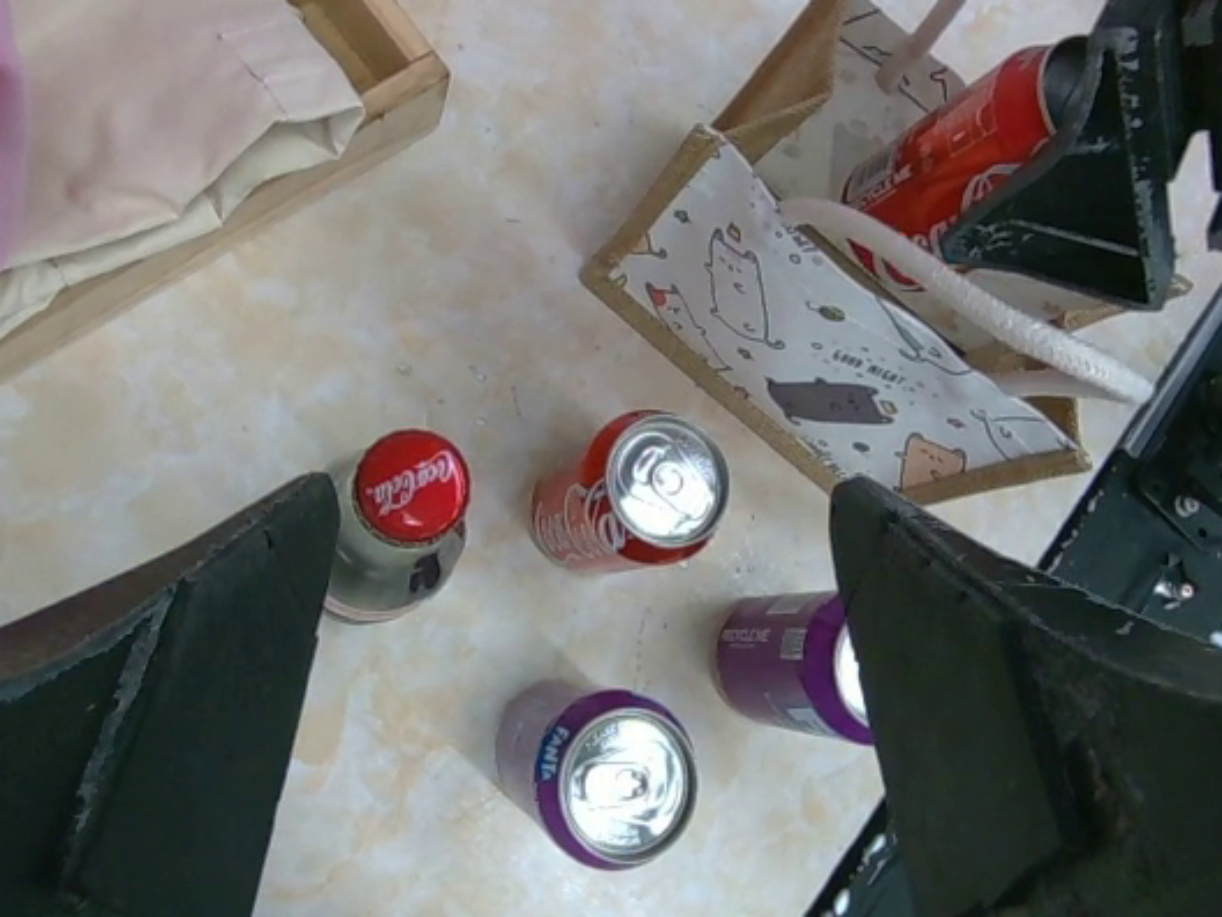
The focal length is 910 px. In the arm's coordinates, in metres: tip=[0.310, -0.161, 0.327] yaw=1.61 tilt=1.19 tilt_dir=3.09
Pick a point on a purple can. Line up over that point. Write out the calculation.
Purple can: pixel (595, 765)
Spot straight below the gripper: (454, 615)
Error right in the image ≈ 0.047 m
Error up in the image ≈ -0.059 m
Image right, in the arm's axes = (cos(yaw), sin(yaw)) = (cos(1.61), sin(1.61)) = (-0.039, 0.999)
Image up, in the arm's axes = (-sin(yaw), cos(yaw)) = (-0.999, -0.039)
Move = error right × image right + error up × image up = 0.047 × (-0.039, 0.999) + (-0.059) × (-0.999, -0.039) = (0.057, 0.049) m
New position = tip + move = (0.310, -0.161) + (0.057, 0.049) = (0.367, -0.112) m
Length of the move = √(0.057² + 0.049²) = 0.075 m
Already lined up (within 0.02 m)? 0.075 ≥ 0.02, so no
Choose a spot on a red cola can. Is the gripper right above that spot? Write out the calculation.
Red cola can: pixel (642, 501)
Spot straight below the gripper: (454, 615)
Error right in the image ≈ 0.066 m
Error up in the image ≈ 0.039 m
Image right, in the arm's axes = (cos(yaw), sin(yaw)) = (cos(1.61), sin(1.61)) = (-0.039, 0.999)
Image up, in the arm's axes = (-sin(yaw), cos(yaw)) = (-0.999, -0.039)
Move = error right × image right + error up × image up = 0.066 × (-0.039, 0.999) + 0.039 × (-0.999, -0.039) = (-0.042, 0.064) m
New position = tip + move = (0.310, -0.161) + (-0.042, 0.064) = (0.268, -0.097) m
Length of the move = √((-0.042)² + 0.064²) = 0.077 m
Lined up (within 0.02 m)? 0.077 ≥ 0.02, so no
